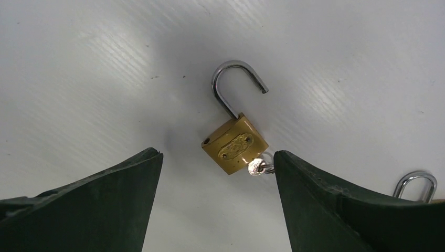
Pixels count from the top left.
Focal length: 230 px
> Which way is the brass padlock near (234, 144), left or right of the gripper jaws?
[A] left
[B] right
[B]
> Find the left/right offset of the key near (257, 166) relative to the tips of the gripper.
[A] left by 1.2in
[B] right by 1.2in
[B]
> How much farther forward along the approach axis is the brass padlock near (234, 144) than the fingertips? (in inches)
0.3in.
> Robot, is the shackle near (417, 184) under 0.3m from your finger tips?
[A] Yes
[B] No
[A]
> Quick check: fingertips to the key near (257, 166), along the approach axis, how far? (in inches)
0.2in.
